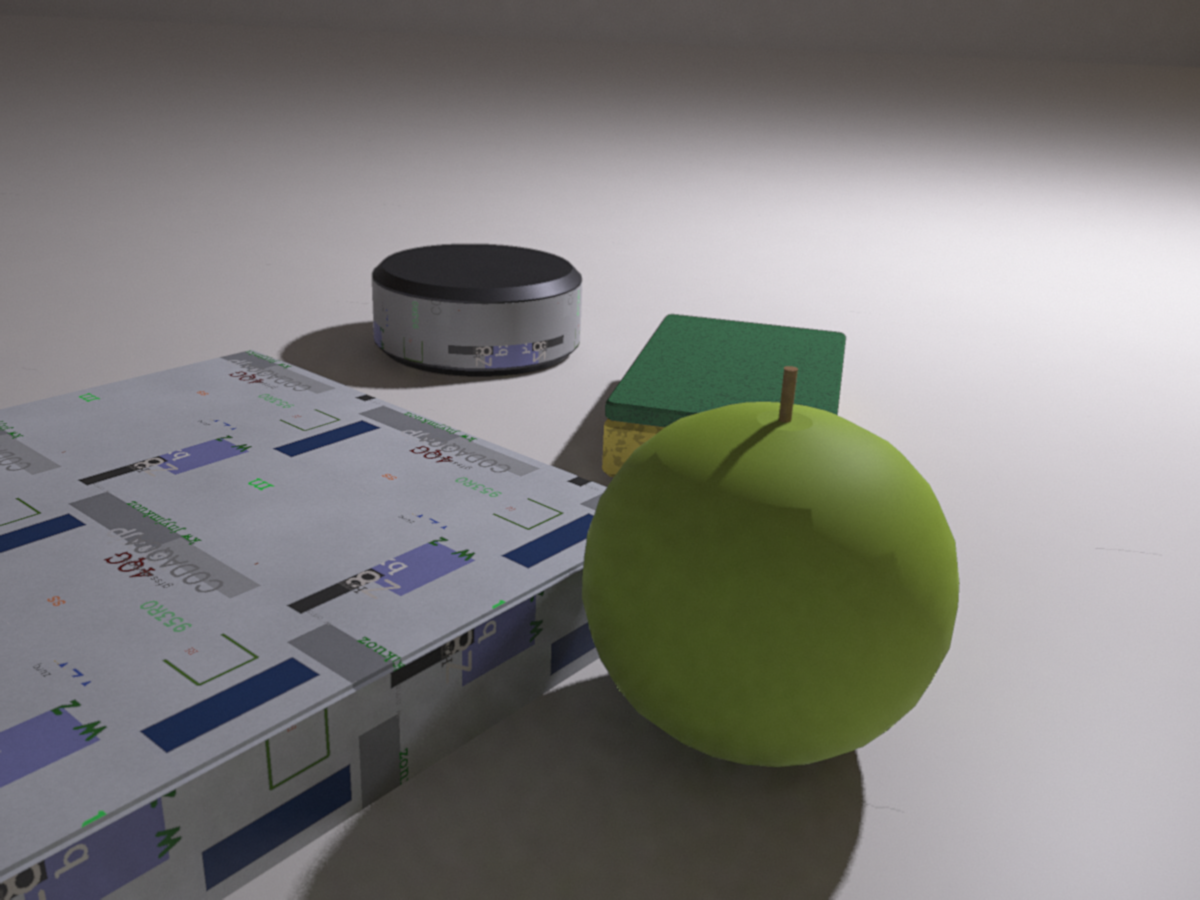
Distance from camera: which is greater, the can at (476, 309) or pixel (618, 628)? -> The can at (476, 309).
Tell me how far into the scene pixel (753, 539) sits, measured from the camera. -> Approx. 7.2 inches.
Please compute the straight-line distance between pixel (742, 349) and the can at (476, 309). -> Approx. 3.9 inches.
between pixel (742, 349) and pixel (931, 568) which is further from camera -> Pixel (742, 349).
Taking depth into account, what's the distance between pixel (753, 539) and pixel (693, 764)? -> Approx. 2.3 inches.
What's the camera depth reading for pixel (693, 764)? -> Approx. 8.5 inches.
